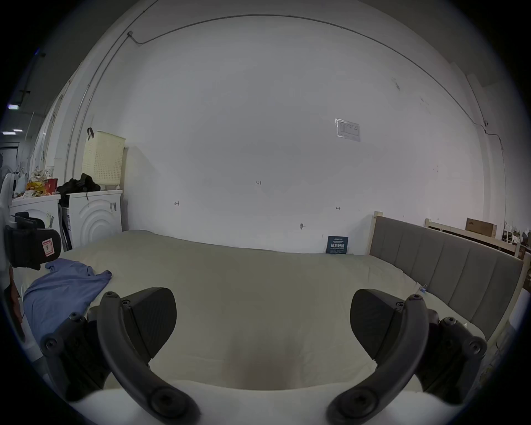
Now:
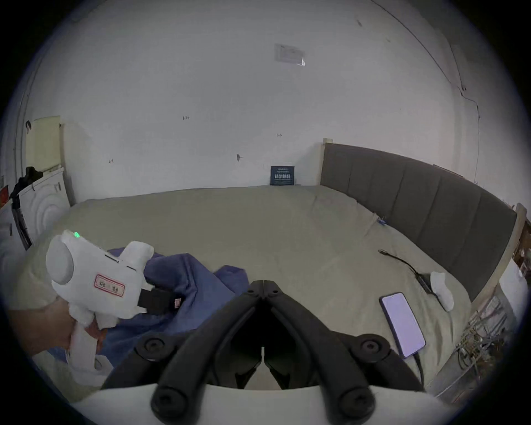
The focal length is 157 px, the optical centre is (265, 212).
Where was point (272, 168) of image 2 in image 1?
[329, 237]
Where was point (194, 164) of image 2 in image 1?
[261, 227]
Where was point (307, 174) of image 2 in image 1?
[359, 245]
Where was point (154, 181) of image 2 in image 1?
[218, 234]
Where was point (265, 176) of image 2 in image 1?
[322, 244]
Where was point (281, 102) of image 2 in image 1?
[341, 178]
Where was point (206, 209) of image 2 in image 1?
[280, 275]
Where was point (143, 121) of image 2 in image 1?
[216, 177]
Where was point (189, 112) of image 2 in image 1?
[261, 178]
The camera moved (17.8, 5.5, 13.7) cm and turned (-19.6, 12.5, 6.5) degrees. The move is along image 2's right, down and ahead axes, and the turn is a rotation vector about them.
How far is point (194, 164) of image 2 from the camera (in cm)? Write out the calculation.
Same point in image 1: (261, 227)
Lens distortion: too large to triangulate
Estimated depth ≈ 92.8 cm
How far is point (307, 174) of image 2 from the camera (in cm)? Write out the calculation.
Same point in image 1: (359, 245)
Lens distortion: too large to triangulate
Estimated depth ≈ 112.7 cm
